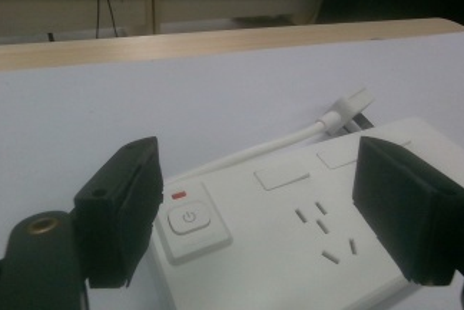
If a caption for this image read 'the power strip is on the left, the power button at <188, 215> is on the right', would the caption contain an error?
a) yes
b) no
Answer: a) yes
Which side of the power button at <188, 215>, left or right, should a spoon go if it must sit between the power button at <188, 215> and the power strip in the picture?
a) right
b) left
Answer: a) right
